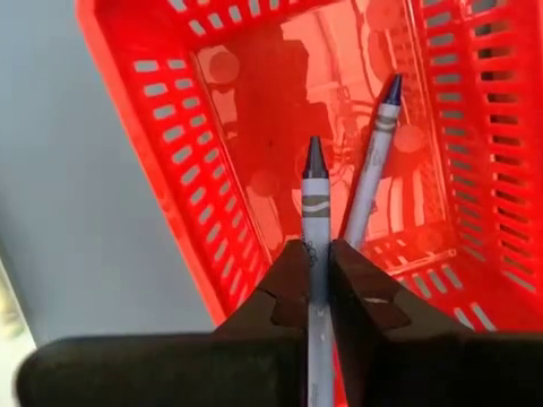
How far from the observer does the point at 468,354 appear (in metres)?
0.037

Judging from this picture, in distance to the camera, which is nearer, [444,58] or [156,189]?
[156,189]

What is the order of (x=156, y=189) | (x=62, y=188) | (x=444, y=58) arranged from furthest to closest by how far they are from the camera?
(x=62, y=188) → (x=444, y=58) → (x=156, y=189)

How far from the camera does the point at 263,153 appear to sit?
15.4 cm

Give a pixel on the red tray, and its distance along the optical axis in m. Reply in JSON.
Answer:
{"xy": [260, 102], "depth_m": 0.147}

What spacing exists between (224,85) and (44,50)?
69mm

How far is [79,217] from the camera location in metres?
0.164

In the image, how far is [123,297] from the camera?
177 mm

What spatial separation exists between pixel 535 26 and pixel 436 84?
5.1 centimetres

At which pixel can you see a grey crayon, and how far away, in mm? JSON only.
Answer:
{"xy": [313, 215], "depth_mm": 104}

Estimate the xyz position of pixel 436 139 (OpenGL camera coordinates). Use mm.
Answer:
(69, 27, -153)

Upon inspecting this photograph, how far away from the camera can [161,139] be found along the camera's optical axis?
10.6cm

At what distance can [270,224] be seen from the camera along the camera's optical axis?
0.538 feet

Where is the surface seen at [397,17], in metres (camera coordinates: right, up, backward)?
(0.048, 0.071, -0.139)

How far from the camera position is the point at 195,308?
7.06 inches

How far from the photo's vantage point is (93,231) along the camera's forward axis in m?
0.166

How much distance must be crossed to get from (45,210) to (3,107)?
0.044 meters

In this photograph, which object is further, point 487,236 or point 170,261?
point 170,261

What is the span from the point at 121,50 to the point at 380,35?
95 mm
